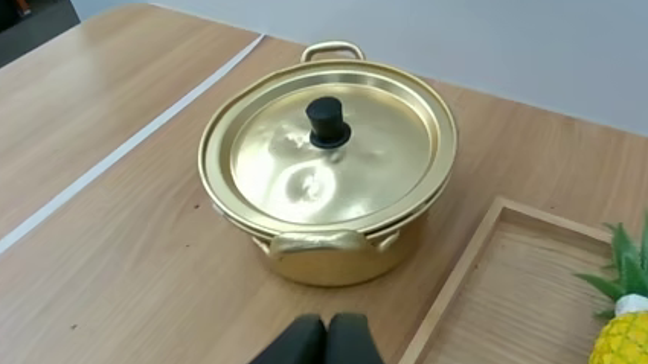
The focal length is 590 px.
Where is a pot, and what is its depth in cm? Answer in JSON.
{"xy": [328, 159], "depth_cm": 37.9}
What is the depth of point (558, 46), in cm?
49.4
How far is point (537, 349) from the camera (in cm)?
35.3
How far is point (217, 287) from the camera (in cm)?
40.3
